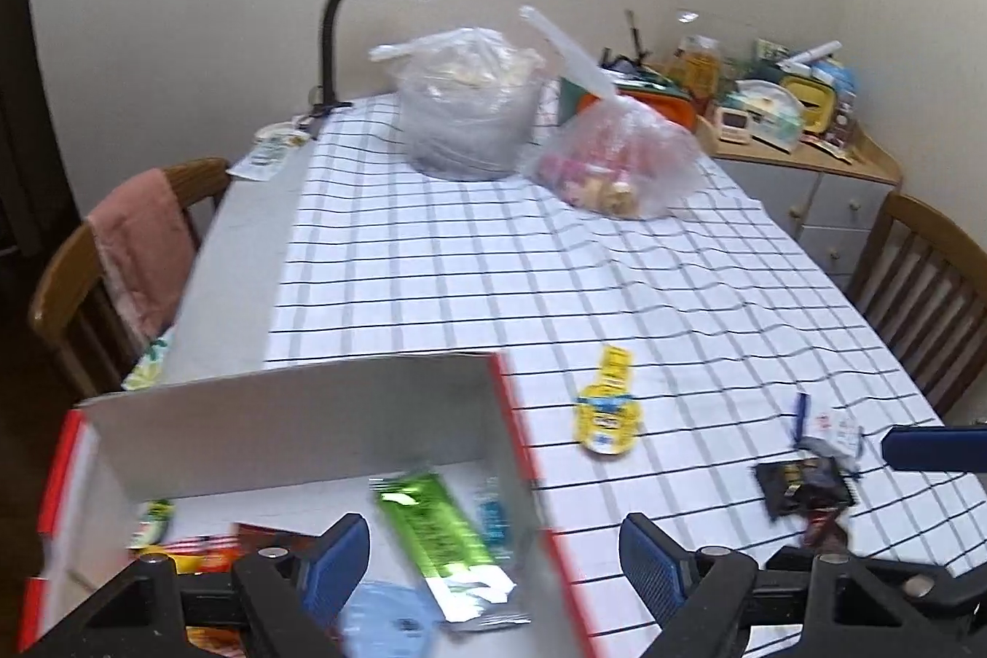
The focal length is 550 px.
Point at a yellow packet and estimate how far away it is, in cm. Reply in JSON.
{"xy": [605, 412], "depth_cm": 42.4}
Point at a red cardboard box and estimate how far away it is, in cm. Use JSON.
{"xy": [465, 424], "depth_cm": 36.0}
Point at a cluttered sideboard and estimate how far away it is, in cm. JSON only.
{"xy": [792, 124], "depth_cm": 85.6}
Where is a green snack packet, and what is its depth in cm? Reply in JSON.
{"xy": [438, 540], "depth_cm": 32.5}
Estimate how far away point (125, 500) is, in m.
0.31
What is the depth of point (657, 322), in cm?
52.0
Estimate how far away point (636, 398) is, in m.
0.45
